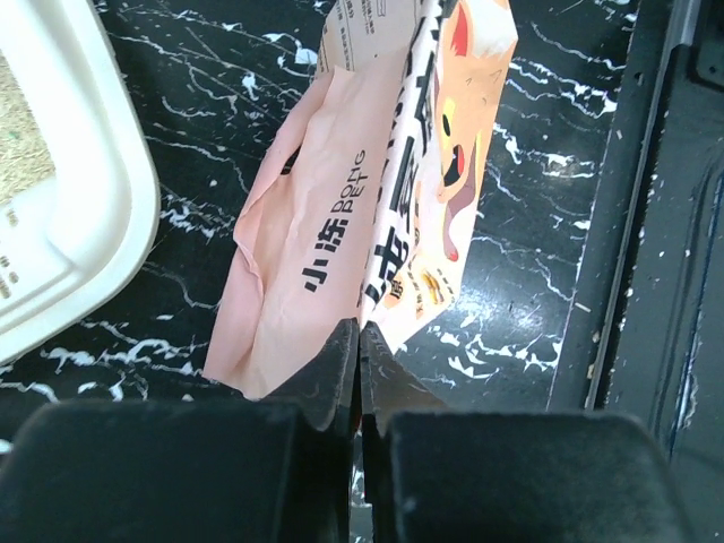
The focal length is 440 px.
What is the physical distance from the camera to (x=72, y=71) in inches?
8.54

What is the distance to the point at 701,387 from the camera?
0.345m

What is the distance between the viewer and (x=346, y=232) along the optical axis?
0.176 meters

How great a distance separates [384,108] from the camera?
19.6 cm

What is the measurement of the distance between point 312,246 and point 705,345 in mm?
345

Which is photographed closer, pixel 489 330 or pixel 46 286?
pixel 46 286

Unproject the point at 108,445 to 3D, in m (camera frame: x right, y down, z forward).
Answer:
(-0.019, 0.012, 0.032)

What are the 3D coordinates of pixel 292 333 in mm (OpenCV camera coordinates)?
(-27, 22, 170)

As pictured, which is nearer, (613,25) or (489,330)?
(489,330)

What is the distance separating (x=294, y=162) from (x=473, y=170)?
107mm

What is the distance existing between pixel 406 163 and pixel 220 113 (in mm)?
231

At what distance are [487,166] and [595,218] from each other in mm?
101

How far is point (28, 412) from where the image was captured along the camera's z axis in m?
0.295

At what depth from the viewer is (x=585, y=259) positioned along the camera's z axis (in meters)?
0.353

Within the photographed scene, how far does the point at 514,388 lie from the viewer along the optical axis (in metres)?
0.334

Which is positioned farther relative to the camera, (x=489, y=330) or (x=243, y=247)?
(x=489, y=330)

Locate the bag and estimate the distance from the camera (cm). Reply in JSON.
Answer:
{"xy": [328, 215], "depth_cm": 18.8}

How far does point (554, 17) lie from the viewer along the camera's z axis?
36.7 centimetres
